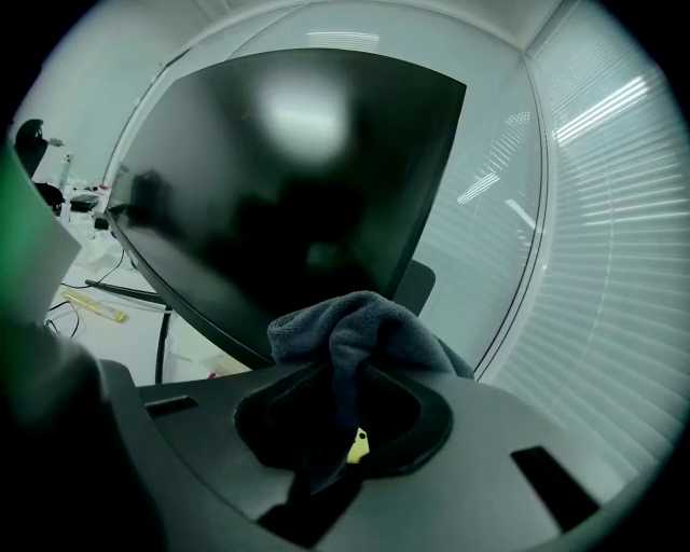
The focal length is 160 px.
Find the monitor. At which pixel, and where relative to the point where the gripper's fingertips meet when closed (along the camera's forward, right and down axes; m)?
(280, 184), offset (0.000, -0.041, -0.119)

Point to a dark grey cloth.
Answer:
(360, 328)

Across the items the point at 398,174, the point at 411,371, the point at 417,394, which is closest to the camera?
the point at 417,394

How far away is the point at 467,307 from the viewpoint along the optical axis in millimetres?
278

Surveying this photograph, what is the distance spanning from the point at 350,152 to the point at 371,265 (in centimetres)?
8.3

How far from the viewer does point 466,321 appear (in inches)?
11.03

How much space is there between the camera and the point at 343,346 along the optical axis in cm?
9.2

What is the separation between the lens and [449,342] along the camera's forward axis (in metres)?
0.287

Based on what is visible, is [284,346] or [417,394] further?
[284,346]

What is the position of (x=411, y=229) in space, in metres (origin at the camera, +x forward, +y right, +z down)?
(0.102, 0.044, -0.030)

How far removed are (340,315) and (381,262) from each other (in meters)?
0.043

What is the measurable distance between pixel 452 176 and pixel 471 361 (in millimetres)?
397

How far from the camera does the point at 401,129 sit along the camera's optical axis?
9.5cm

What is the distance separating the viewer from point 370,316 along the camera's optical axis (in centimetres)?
9.1

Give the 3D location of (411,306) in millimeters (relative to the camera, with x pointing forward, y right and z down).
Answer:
(231, 98, 48)

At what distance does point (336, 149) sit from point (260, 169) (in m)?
0.062

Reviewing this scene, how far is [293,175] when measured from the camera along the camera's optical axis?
0.105 metres

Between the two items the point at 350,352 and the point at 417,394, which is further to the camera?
the point at 350,352

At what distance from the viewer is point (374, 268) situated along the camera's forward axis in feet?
0.348
